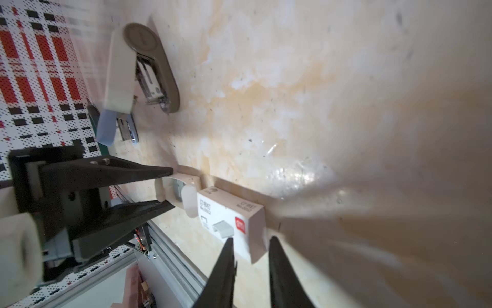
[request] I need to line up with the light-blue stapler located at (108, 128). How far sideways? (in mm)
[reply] left 195
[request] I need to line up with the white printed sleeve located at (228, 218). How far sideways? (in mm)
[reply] left 11
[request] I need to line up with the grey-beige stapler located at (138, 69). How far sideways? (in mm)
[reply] left 88
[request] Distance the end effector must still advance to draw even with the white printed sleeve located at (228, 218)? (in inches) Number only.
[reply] 0.7
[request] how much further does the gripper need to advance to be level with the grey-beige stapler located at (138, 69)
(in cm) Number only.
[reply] 9.3
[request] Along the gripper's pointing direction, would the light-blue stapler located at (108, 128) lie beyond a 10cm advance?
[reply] Yes
